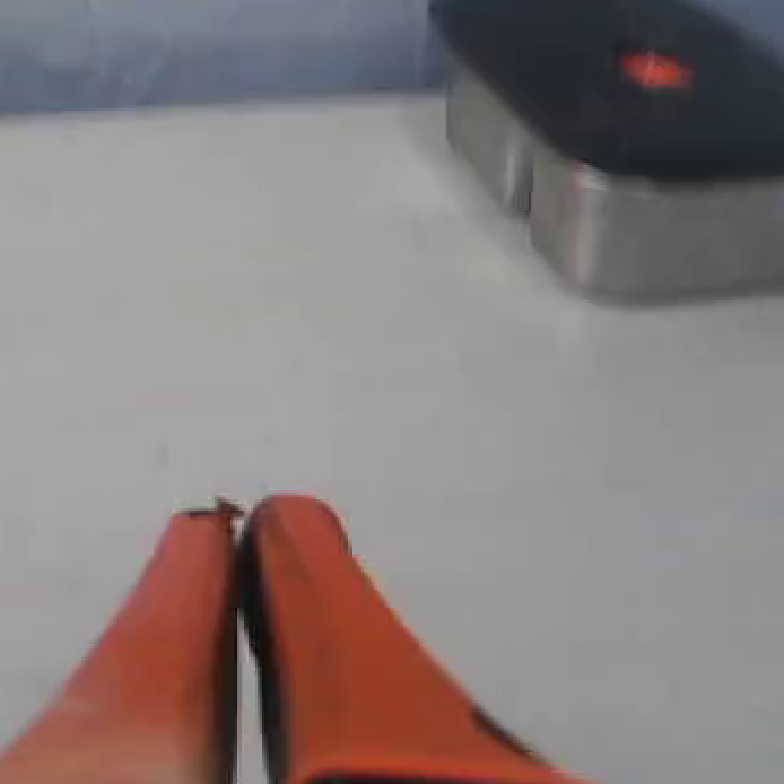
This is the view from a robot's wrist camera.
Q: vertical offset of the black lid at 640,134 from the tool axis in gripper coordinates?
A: down: 3.3 cm
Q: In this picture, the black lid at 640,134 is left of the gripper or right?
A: right
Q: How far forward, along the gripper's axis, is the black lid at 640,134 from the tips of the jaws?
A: 38.1 cm
